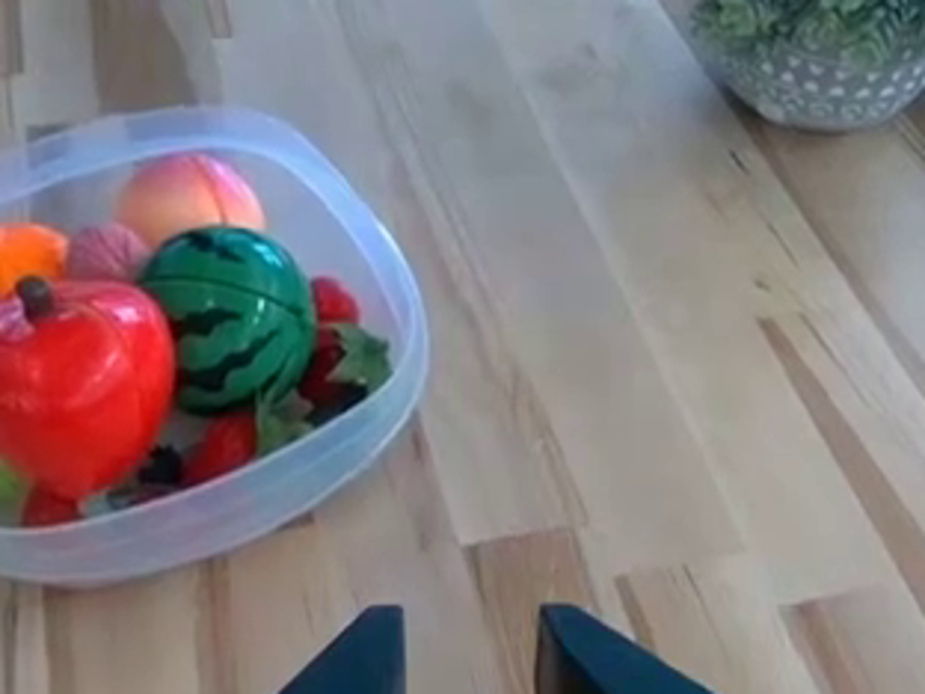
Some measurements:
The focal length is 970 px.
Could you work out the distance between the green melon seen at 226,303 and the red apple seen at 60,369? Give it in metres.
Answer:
approximately 0.055 metres
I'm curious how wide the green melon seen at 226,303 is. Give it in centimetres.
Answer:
approximately 4.3 centimetres
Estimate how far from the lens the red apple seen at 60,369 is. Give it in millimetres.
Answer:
approximately 248 millimetres
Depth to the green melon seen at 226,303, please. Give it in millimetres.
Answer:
approximately 282 millimetres
